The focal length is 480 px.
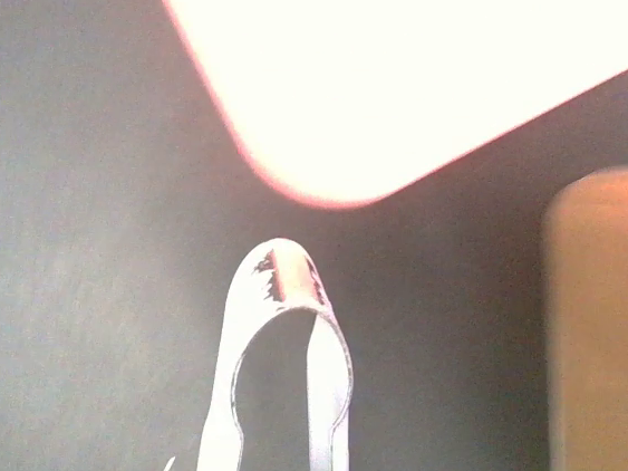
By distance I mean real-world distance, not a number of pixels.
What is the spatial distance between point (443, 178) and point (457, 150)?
0.011 meters

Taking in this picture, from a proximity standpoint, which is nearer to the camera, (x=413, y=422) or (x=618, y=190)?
(x=618, y=190)

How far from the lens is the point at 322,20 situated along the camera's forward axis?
153 mm

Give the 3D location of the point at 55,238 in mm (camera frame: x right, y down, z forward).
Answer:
(-78, 1, 148)

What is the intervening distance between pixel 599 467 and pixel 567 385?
29mm

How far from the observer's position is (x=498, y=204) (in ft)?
0.569

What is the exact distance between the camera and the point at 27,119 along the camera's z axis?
0.469 ft

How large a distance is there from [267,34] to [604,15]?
12.0 cm

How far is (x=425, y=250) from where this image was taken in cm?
17.0

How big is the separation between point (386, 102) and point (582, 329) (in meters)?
0.104

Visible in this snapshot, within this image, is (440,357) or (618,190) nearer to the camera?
(618,190)

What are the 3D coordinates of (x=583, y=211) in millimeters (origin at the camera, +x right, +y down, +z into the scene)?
(92, -8, 161)

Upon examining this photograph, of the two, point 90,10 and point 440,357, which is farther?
point 440,357

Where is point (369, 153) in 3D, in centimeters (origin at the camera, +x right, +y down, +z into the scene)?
(1.9, -2.7, 15.9)

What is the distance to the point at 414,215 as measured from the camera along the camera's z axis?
16.8 centimetres

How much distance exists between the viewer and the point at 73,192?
0.484ft

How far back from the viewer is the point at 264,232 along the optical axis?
0.159 m

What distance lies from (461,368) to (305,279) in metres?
0.070

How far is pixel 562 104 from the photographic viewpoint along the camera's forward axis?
174 millimetres

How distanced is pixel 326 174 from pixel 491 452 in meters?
0.127

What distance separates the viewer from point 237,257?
15.8cm
